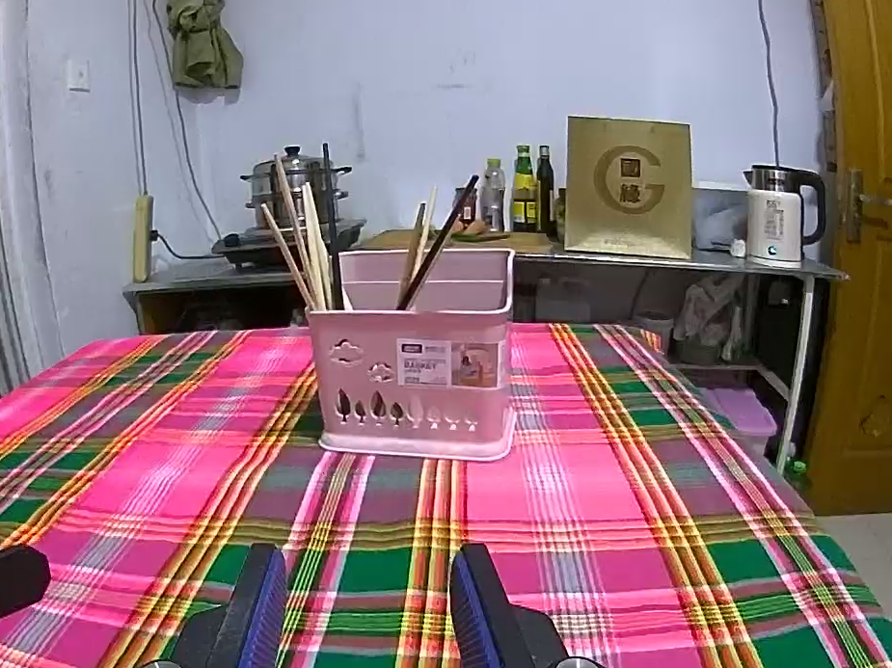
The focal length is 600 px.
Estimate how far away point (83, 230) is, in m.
1.299
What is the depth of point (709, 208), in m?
1.292
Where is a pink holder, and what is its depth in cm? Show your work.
Location: (418, 382)
Edge pixels: (314, 356), (508, 354)
Apparent size = sqrt((508 - 314)**2 + (356 - 354)**2) = 194 px
True size ~ 14.0 cm
Distance = focal length * true size / apparent size = 600 * 14.0 / 194 = 43.3 cm
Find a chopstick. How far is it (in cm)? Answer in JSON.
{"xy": [418, 281], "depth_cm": 38.7}
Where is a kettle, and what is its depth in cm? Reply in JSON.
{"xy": [777, 208], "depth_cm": 104.0}
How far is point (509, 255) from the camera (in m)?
0.421
